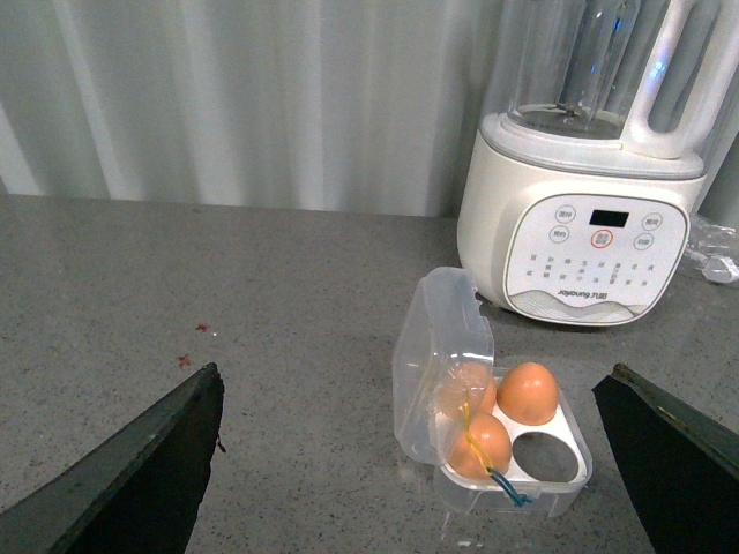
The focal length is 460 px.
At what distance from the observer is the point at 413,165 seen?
2.134ft

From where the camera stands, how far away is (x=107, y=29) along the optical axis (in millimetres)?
568

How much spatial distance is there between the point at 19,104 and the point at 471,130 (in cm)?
62.5

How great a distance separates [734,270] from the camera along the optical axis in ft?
1.853

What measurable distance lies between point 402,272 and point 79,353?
0.343 m

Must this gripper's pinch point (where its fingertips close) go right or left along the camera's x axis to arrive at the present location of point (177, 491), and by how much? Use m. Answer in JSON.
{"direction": "left", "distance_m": 0.043}

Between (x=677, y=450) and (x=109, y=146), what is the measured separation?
0.742 meters

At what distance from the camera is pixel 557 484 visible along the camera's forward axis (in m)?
0.277

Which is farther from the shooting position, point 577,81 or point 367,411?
point 577,81

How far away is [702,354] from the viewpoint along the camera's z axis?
458 millimetres

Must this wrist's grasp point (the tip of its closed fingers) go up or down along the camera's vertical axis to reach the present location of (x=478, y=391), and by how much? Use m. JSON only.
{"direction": "down", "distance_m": 0.033}

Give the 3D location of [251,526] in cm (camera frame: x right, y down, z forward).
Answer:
(-7.2, 14.9, 28.1)

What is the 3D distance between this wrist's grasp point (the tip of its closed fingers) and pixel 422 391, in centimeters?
15.3

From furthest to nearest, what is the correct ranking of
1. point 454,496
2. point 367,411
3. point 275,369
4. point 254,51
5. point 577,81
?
point 254,51, point 577,81, point 275,369, point 367,411, point 454,496

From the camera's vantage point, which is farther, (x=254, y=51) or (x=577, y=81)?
(x=254, y=51)

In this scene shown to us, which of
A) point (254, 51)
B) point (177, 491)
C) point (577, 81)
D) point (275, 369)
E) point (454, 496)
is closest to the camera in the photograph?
point (177, 491)

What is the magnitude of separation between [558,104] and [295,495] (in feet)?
1.471

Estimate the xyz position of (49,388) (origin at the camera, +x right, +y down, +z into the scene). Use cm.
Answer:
(-25.7, 8.4, 36.8)

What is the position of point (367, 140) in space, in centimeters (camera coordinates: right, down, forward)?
(-0.1, -20.2, 64.5)

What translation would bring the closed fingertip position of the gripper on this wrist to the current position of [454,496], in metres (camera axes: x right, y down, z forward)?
(0.046, 0.114, 0.190)

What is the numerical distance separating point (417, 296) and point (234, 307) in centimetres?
25.6

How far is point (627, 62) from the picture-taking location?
0.430 m

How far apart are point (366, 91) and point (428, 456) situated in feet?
1.632

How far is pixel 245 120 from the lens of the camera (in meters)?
0.630

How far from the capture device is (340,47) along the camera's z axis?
0.572 m

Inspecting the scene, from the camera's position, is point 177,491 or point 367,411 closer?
point 177,491

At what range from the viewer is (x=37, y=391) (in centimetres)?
36.3
